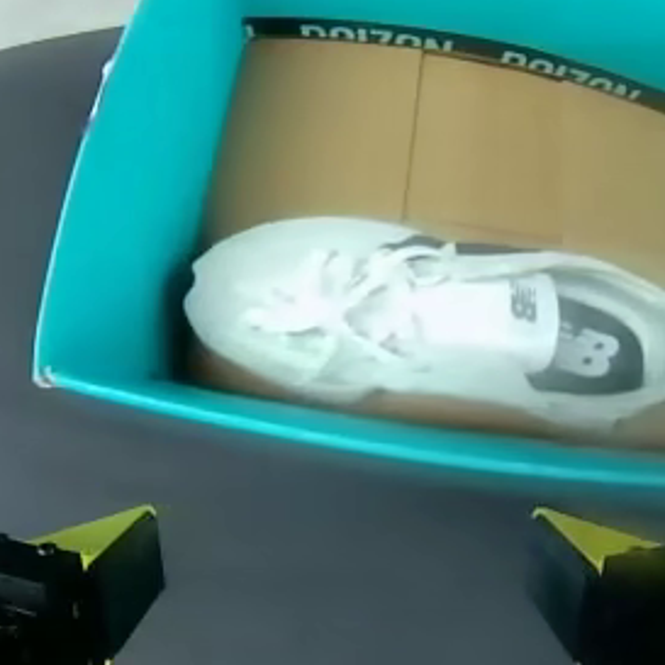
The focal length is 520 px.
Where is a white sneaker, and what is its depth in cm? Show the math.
Pixel: (344, 308)
Edge pixels: (446, 397), (460, 244)
Size in pixels = sqrt((460 - 446)^2 + (397 - 244)^2) = 154 px
True size: about 7.4 cm
Depth = focal length * true size / size in pixels = 520 * 7.4 / 154 = 25.0 cm
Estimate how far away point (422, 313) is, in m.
0.234
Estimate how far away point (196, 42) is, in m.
0.268
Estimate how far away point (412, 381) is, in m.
0.245
